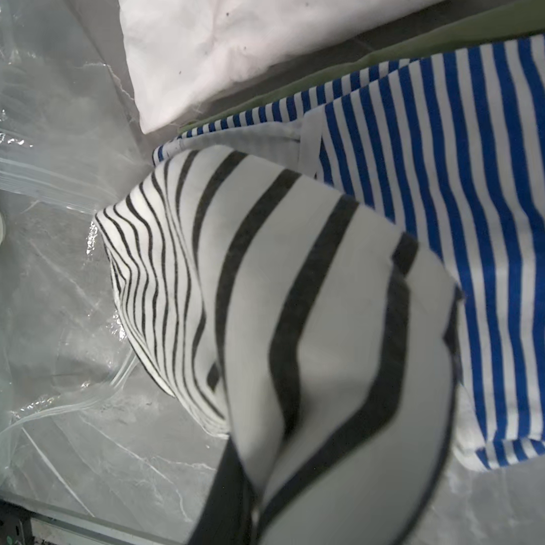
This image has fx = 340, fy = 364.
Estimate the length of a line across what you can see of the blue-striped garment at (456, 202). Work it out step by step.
Physical size ≈ 19.2 cm
Edge pixels: (429, 57), (505, 465)
Apparent size = √((505 - 429)² + (465 - 57)²) = 415 px
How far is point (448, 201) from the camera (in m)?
0.152
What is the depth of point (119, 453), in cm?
33.3
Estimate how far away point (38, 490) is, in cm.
38.9
